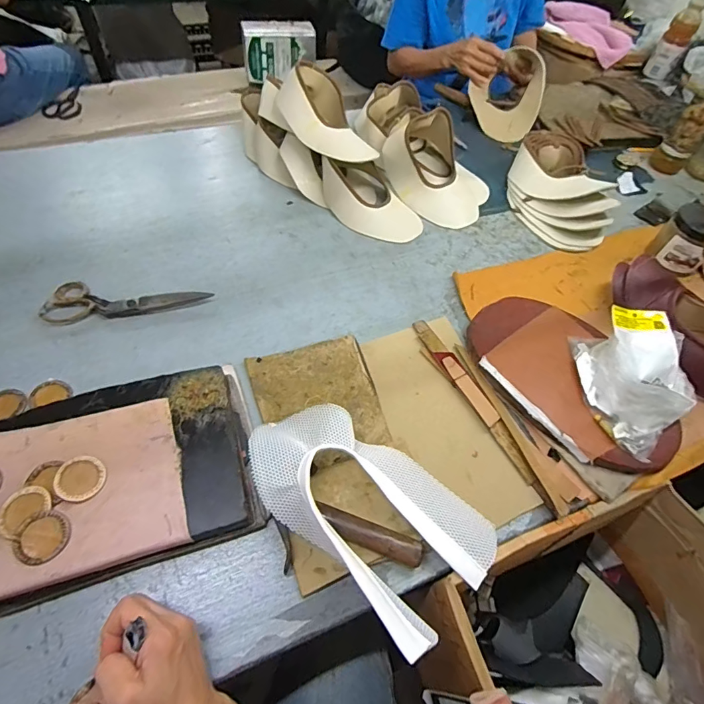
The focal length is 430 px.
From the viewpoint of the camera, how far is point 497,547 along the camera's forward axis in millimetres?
476

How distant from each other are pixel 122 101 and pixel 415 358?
1.291 metres

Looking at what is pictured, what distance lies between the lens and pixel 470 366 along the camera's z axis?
0.622m

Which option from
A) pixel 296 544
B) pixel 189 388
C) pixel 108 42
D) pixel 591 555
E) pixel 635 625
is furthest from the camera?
pixel 108 42

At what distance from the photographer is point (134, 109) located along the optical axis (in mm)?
1296

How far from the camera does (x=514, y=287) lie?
741 mm

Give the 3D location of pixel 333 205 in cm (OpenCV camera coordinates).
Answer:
(-3.4, -27.0, 79.5)

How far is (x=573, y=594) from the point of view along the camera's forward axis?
24.39 inches

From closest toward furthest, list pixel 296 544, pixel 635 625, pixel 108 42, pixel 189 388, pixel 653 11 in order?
pixel 296 544 → pixel 189 388 → pixel 635 625 → pixel 653 11 → pixel 108 42

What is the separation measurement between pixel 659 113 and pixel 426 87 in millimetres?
580

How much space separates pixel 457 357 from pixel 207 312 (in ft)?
1.220

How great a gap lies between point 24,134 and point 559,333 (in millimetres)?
1458

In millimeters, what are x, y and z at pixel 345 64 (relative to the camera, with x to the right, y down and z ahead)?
(-24, -1007, 1514)

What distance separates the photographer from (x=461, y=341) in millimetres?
648

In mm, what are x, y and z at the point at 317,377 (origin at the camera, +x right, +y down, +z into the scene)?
(-48, 35, 592)

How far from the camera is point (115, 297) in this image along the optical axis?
0.628m

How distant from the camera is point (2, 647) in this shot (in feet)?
1.324

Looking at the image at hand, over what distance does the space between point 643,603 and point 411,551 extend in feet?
1.338

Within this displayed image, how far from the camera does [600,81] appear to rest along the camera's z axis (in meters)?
1.164

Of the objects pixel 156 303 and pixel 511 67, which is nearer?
pixel 156 303

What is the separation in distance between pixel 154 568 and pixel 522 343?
21.27 inches

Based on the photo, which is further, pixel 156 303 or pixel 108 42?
pixel 108 42
